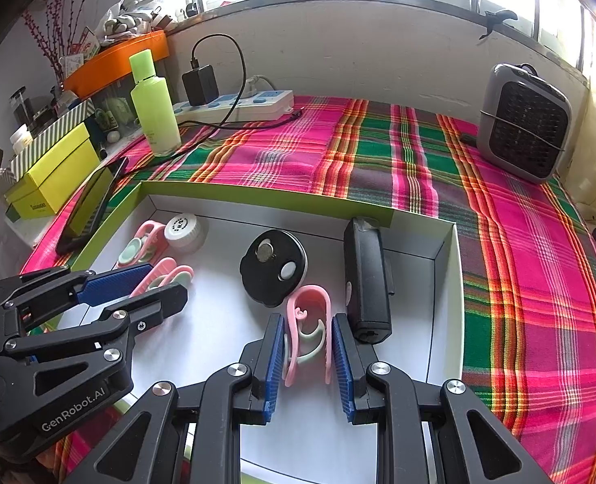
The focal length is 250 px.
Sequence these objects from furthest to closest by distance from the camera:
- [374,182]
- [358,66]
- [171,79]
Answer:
[171,79]
[358,66]
[374,182]

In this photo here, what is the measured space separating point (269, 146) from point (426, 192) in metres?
0.171

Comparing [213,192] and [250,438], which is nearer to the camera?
[250,438]

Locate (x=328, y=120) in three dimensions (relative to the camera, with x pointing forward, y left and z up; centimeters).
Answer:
(30.5, -3.9, 16.2)

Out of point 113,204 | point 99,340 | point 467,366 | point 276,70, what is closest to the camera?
point 99,340

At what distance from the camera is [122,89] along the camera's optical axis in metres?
0.355

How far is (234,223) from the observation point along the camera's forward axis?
0.599 ft

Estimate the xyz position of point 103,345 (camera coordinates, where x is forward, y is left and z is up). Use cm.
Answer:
(7.6, 8.4, -4.2)

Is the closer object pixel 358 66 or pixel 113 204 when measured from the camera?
pixel 113 204

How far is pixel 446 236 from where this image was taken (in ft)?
0.422

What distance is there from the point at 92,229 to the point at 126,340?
20.0 cm

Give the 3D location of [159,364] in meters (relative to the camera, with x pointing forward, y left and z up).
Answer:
(0.118, 0.082, -0.070)

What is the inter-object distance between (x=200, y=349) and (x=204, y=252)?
2.75 inches

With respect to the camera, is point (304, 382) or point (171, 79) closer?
point (304, 382)

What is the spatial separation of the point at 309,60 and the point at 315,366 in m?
0.510

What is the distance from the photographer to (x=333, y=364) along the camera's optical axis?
0.111 metres

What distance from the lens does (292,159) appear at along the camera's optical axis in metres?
0.230

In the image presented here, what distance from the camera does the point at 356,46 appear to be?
352 mm

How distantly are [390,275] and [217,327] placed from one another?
0.099m

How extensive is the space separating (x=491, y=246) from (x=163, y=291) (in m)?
0.223

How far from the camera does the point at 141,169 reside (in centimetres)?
27.9

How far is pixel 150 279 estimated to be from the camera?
0.139 metres

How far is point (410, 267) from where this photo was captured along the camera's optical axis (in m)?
0.145
